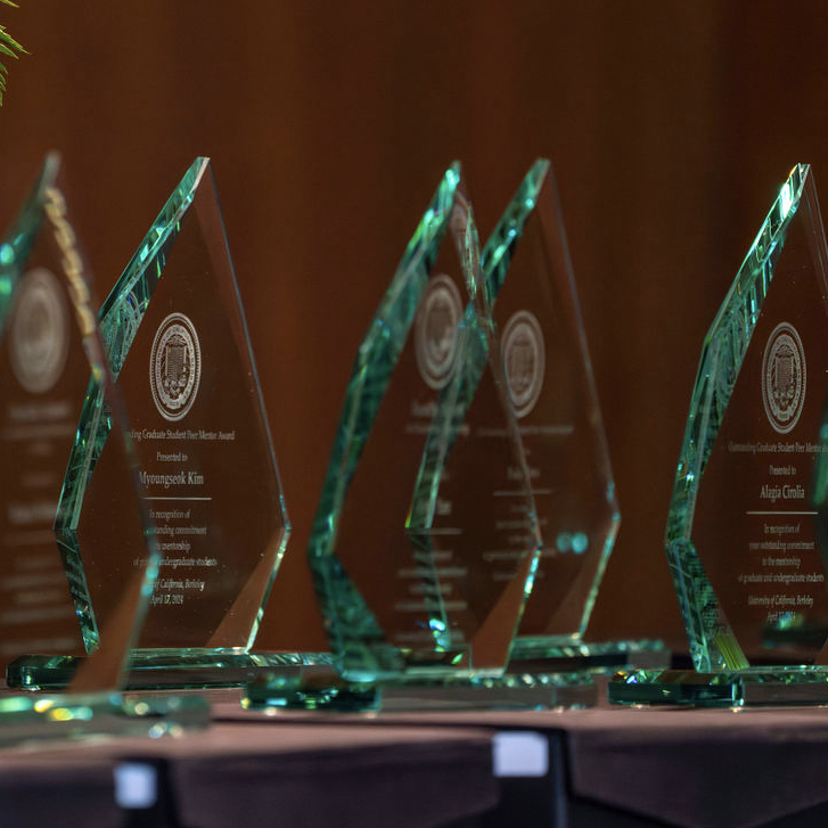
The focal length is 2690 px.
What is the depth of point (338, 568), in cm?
115.2
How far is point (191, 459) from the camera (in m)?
1.274
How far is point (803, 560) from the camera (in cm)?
127.5
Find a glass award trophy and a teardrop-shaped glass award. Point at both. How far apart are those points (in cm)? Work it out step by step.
Glass award trophy: pixel (19, 509), depth: about 101.6 cm
Teardrop-shaped glass award: pixel (773, 497), depth: about 126.6 cm
Difference across the image: about 34.1 cm
Depth difference = 126.6 - 101.6 = 25.0 cm
Straight-line distance = sqrt(difference across the image^2 + depth difference^2) = sqrt(34.1^2 + 25.0^2) = 42.3 cm
